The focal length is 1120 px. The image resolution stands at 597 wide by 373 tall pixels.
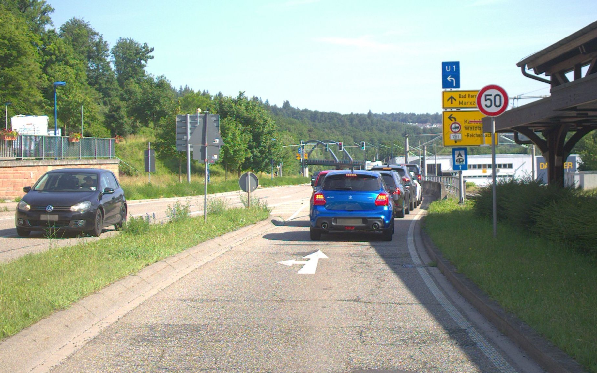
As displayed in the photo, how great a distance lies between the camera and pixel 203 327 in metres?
10.3

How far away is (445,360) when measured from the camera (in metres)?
8.49

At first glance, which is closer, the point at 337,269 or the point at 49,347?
the point at 49,347

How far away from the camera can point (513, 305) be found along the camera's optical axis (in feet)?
35.9

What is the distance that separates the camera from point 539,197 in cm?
2149

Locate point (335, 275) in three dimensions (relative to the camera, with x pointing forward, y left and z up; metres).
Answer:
(15.32, -0.50, -1.21)

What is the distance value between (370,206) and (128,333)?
13.5 meters

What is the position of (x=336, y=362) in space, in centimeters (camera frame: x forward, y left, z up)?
(849, -29, -133)

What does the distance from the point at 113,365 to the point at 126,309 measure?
3151 mm

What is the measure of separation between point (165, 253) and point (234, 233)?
21.3 feet

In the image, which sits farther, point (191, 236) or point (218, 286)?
point (191, 236)

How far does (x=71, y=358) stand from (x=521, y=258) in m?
9.21

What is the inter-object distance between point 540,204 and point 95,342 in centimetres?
1382

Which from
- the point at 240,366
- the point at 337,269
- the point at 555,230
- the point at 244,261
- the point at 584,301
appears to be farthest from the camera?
the point at 555,230

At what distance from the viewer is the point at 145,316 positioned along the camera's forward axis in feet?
35.4

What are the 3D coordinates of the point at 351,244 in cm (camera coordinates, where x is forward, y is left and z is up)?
(2164, -103, -110)

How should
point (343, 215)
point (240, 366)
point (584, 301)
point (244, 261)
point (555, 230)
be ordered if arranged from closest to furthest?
point (240, 366) < point (584, 301) < point (244, 261) < point (555, 230) < point (343, 215)

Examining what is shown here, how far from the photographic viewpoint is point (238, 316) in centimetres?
1091

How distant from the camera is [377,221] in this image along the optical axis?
22.8 metres

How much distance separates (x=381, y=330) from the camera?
33.1 ft

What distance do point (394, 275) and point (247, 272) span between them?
2030 mm

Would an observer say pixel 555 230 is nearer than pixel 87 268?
No

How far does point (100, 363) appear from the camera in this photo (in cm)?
824
